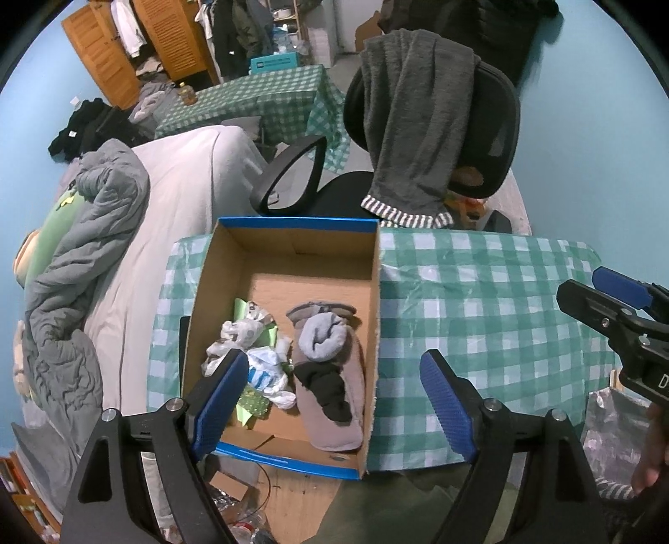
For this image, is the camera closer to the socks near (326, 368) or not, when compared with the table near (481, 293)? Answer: yes
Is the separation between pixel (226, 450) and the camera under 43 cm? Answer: yes
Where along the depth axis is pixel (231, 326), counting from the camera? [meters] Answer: Roughly 0.338 m from the viewpoint.
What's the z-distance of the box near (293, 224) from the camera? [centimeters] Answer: Roughly 33.8 cm from the viewpoint.
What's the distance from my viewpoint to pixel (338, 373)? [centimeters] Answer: About 31.1 cm from the camera.
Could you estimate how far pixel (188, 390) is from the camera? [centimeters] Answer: 27.5 cm from the camera.
